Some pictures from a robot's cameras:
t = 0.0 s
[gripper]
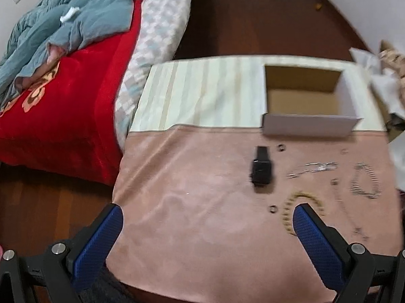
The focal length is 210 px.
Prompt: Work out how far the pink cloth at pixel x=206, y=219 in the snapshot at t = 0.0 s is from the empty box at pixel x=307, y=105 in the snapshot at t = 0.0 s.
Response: 11.9 inches

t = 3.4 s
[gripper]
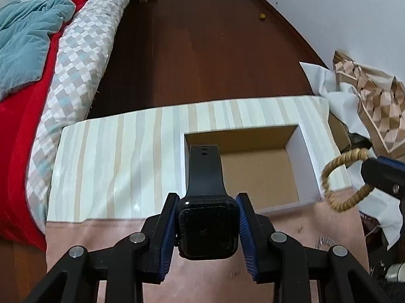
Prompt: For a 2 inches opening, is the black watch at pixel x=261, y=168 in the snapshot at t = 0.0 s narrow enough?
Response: yes

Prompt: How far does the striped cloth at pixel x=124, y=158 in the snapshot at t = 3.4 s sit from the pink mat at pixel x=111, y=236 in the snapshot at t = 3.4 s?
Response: 5.4 inches

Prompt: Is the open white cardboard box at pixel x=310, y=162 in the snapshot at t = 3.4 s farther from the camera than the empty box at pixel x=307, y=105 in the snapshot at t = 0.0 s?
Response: no

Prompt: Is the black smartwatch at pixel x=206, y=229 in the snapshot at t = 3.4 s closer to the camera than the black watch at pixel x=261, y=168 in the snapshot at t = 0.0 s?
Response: yes

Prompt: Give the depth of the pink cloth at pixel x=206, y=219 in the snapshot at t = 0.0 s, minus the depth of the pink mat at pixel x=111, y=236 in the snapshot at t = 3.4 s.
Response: 2.0 inches

